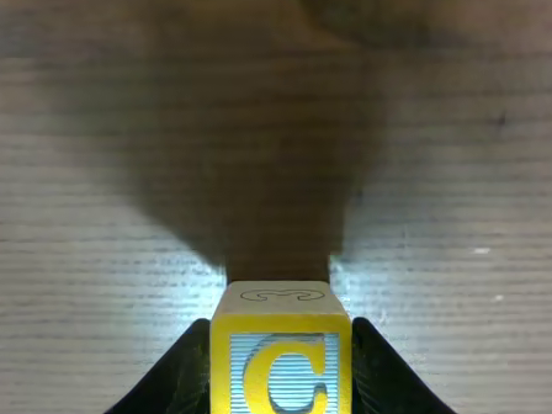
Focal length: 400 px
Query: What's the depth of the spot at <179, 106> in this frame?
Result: Approximately 4 in.
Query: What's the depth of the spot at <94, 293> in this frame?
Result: Approximately 4 in.
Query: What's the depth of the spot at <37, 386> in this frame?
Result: Approximately 5 in.
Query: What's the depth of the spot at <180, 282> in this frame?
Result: Approximately 4 in.
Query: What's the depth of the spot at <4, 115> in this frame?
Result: Approximately 4 in.
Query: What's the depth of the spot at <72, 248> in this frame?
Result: Approximately 4 in.
